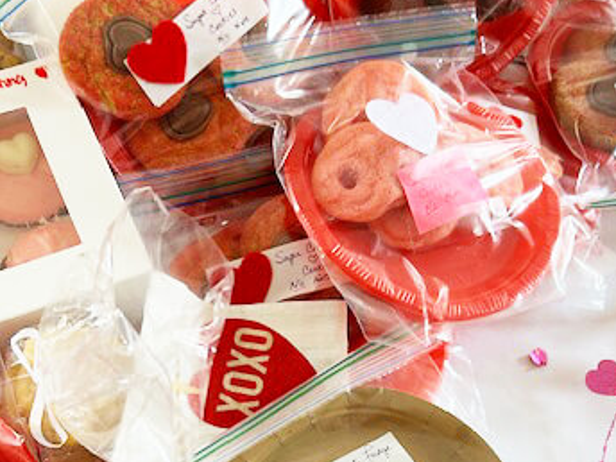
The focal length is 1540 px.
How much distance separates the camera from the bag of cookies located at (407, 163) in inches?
32.6 in.
